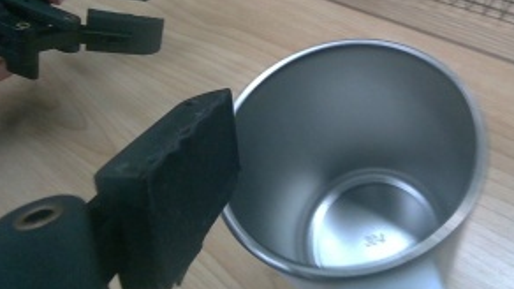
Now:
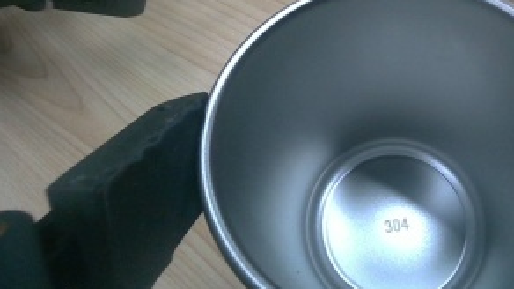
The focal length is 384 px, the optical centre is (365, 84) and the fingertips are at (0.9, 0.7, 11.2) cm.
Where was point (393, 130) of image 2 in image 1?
[371, 161]
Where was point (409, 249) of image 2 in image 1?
[385, 259]
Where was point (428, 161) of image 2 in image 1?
[401, 186]
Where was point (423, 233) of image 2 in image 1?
[397, 245]
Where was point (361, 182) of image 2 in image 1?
[347, 206]
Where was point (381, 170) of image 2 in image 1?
[362, 196]
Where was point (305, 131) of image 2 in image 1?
[299, 162]
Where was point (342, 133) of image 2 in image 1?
[329, 164]
